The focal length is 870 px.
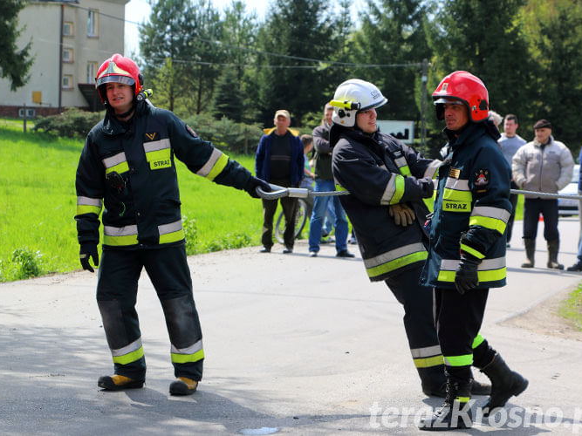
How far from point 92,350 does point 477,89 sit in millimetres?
3499

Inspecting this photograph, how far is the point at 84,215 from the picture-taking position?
5550 millimetres

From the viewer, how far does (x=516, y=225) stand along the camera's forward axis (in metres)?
18.2

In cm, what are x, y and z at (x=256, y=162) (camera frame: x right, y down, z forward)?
(-53, -83, 1304)

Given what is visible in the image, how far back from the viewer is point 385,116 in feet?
197

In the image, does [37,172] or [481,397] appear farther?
[37,172]

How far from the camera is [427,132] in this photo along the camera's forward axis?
52698 millimetres

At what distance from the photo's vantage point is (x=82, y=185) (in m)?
5.52

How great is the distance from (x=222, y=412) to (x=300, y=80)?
56.1 meters

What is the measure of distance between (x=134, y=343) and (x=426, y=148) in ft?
127

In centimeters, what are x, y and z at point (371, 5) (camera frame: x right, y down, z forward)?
(571, -1511, 6178)

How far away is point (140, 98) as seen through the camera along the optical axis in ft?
17.9

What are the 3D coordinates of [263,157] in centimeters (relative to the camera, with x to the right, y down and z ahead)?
(-41, -89, 1277)

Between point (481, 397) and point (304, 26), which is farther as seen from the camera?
point (304, 26)

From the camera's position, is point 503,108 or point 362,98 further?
point 503,108

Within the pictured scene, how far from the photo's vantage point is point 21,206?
724 inches

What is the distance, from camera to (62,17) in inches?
2193

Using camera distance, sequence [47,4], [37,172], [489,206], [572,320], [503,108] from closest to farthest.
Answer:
[489,206] < [572,320] < [37,172] < [503,108] < [47,4]

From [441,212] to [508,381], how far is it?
1076 mm

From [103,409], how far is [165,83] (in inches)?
2346

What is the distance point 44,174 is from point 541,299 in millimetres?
20254

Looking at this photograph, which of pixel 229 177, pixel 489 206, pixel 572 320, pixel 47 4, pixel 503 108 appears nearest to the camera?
pixel 489 206

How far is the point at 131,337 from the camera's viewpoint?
5.60 m
